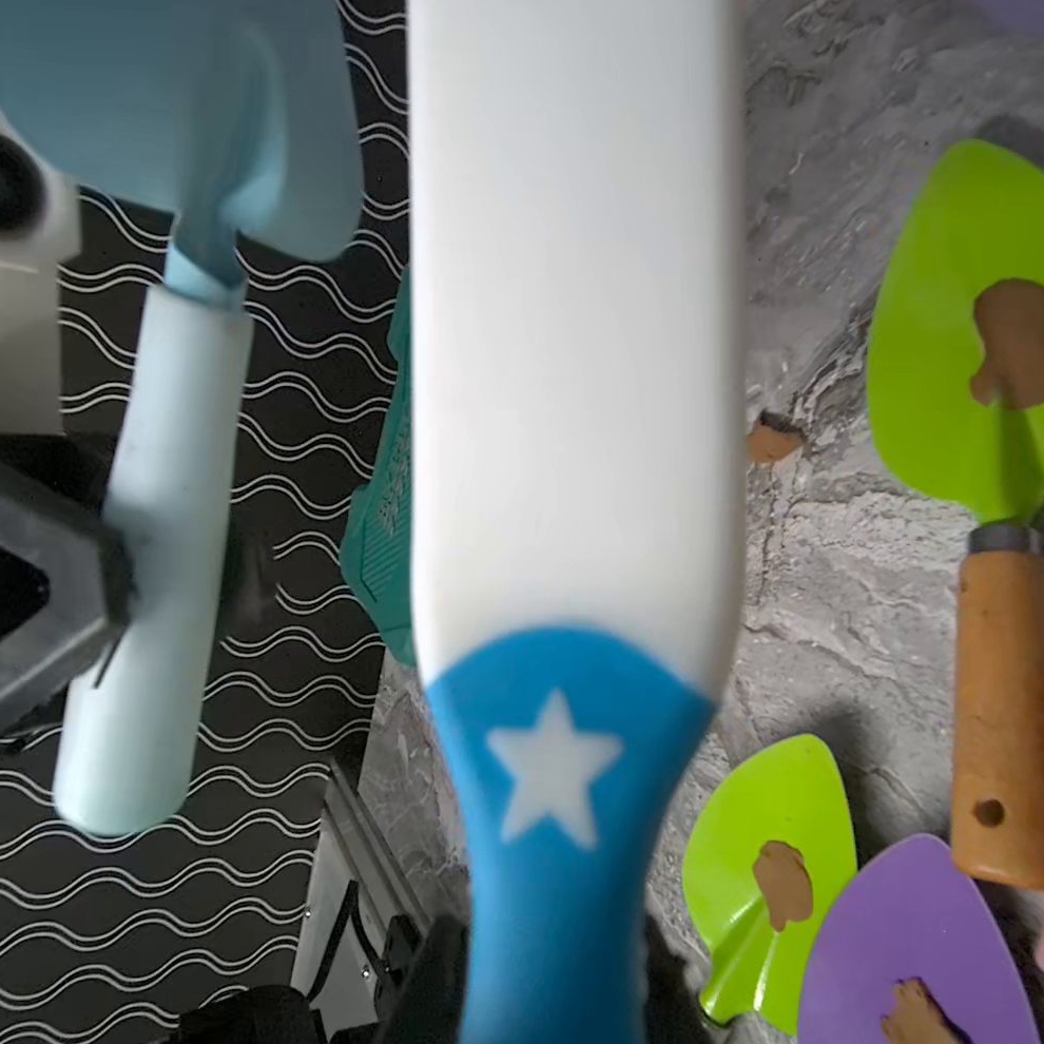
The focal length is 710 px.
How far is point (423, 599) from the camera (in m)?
0.065
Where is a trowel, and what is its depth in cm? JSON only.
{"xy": [996, 247], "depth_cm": 21.2}
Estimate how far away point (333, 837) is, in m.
0.649
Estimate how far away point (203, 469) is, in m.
0.128
